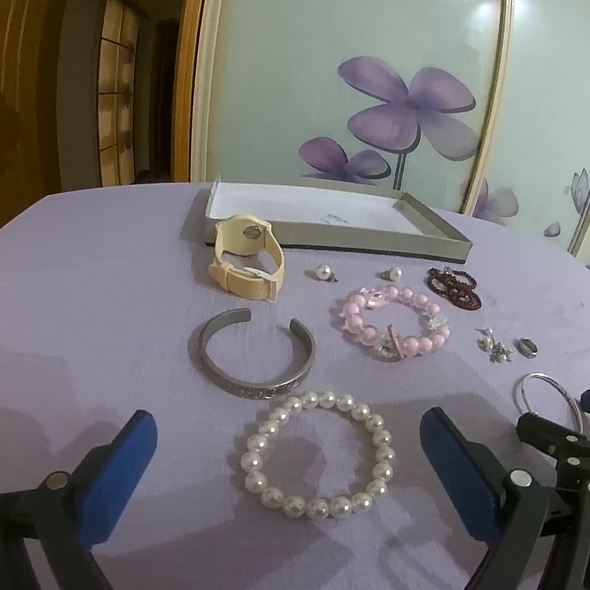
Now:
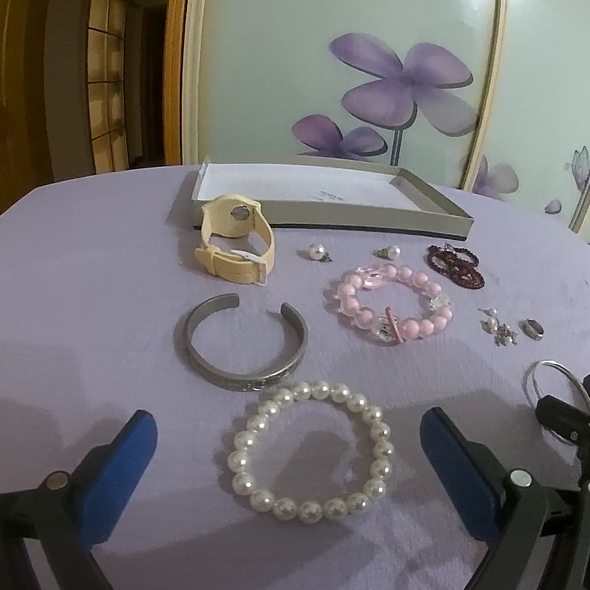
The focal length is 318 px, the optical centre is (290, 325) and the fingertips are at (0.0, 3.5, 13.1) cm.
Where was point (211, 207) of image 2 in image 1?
[224, 226]
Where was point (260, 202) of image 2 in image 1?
[271, 223]
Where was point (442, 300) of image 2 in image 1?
[441, 320]
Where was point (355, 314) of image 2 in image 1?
[359, 331]
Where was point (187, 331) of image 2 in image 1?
[201, 342]
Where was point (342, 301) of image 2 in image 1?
[347, 319]
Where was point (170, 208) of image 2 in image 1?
[182, 224]
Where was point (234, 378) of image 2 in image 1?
[247, 386]
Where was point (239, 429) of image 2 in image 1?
[251, 433]
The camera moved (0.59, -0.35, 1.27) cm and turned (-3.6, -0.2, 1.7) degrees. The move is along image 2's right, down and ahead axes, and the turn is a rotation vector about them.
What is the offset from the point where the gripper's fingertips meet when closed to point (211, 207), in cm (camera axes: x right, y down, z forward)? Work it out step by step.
In image 1: (224, 226)
Lens distortion: small
Without the rotation = (224, 226) rotated by (3.6, 0.2, -1.7) degrees = (220, 206)
Shift in x = 220 - 211 = 9 px, too small to triangulate
Estimated depth ≈ 23.2 cm
Right of the camera ≈ -6.2 cm
Down from the camera ≈ -9.2 cm
From the fingertips = (right, down, depth) - fingertips = (-6.2, -9.2, 23.2) - (0.0, 3.5, 13.1) = (-6.2, -12.7, 10.1) cm
Would the fingertips close on that exact spot? no
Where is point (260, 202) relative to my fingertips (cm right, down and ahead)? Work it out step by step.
In image 1: (271, 223)
Lens distortion: small
Without the rotation = (271, 223) rotated by (3.6, 0.2, -1.7) degrees = (268, 201)
Shift in x = 268 - 260 = 8 px, too small to triangulate
Estimated depth ≈ 25.6 cm
Right of the camera ≈ -2.6 cm
Down from the camera ≈ -10.5 cm
From the fingertips = (right, down, depth) - fingertips = (-2.6, -10.5, 25.6) - (0.0, 3.5, 13.1) = (-2.6, -14.0, 12.5) cm
Would the fingertips close on that exact spot? no
